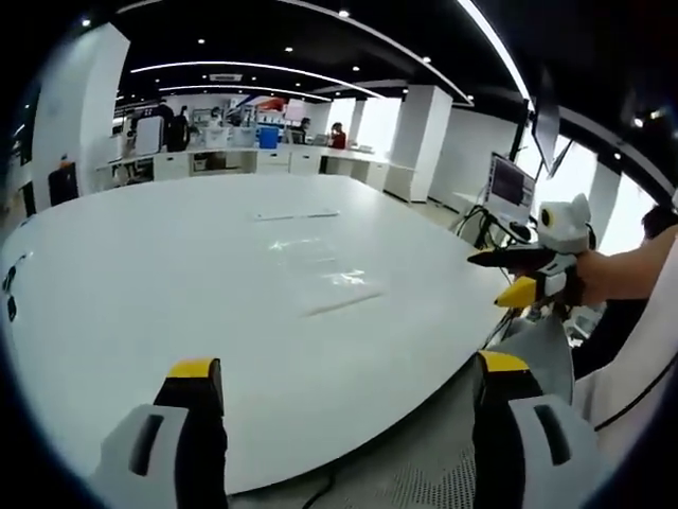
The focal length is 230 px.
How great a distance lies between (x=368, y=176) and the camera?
3.087m

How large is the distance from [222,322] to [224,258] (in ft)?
0.568

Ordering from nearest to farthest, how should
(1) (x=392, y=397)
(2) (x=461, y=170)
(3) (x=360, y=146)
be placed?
(1) (x=392, y=397) < (2) (x=461, y=170) < (3) (x=360, y=146)

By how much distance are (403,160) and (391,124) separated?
1518mm

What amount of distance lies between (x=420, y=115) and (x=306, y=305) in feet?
14.818

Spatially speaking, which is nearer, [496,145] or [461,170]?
[496,145]

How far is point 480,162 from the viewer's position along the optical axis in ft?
12.427

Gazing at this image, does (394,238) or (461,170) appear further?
(461,170)

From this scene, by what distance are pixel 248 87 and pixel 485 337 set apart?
733.1cm

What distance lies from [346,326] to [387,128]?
571.9cm

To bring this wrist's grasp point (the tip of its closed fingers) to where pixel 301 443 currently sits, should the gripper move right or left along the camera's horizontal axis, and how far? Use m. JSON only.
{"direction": "left", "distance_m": 0.043}

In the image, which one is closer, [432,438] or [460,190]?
[432,438]

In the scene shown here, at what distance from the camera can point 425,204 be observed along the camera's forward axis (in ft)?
14.581

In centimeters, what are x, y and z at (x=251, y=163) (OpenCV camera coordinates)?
(-111.7, -108.1, 235.2)

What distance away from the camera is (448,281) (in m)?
0.518

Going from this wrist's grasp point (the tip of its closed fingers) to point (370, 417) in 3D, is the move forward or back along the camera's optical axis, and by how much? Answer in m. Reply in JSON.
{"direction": "forward", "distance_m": 0.087}

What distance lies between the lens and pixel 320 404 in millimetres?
217

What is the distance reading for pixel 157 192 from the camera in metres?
0.641

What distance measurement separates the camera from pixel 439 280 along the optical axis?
1.674 feet

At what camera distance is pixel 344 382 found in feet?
0.820

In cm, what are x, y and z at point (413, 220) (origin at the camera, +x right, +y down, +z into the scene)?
(27.2, -14.0, 86.6)

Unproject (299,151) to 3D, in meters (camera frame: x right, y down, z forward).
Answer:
(-0.570, -1.272, 2.515)

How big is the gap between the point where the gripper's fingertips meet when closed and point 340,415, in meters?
0.156

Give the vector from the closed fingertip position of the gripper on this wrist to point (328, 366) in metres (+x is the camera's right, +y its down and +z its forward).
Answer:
(-0.019, 0.094, 0.143)

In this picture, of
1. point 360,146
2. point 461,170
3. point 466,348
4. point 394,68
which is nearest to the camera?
point 466,348

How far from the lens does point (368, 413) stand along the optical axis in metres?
0.216

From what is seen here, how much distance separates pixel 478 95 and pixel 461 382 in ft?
16.811
